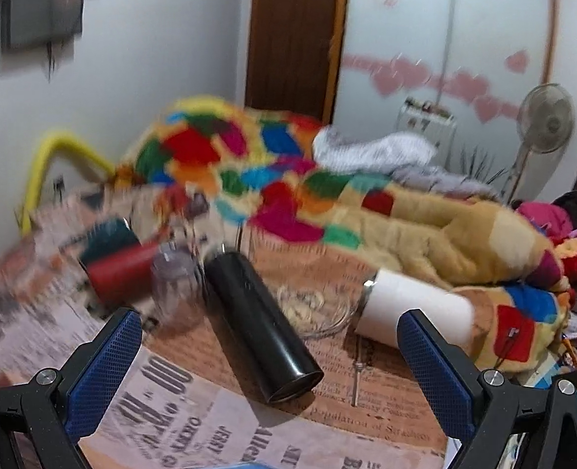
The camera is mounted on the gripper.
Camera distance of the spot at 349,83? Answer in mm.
about 1918 millimeters
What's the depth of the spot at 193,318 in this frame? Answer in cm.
about 34.3 centimeters
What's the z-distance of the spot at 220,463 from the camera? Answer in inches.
about 8.9 inches
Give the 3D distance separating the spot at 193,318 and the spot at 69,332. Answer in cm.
about 17.9 centimeters
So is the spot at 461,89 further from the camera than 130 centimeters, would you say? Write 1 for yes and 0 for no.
1
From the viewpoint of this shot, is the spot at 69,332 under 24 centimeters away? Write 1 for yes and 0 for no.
0
